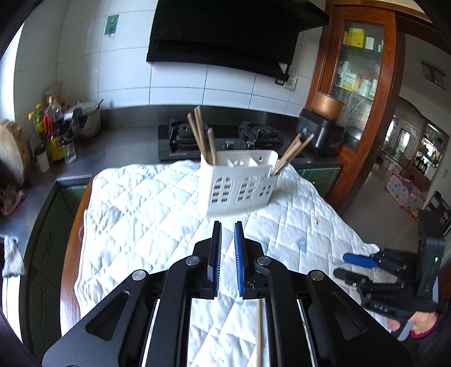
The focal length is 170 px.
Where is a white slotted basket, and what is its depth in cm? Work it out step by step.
Location: (240, 185)
Opposite edges: (237, 150), (238, 213)
Size in pixels = √((238 - 237)² + (213 - 150)²) = 63 px
True size ≈ 15.2 cm
Distance from the camera = focal length × true size / size in pixels = 170 × 15.2 / 63 = 41.0 cm
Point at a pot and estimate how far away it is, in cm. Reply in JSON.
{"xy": [326, 106], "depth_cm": 84.8}
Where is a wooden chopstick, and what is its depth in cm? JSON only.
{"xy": [213, 155], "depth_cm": 33.9}
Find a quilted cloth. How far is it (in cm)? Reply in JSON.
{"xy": [143, 219], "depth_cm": 36.0}
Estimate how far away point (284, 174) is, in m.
0.635
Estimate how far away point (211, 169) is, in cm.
32.6
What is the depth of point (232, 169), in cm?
33.9
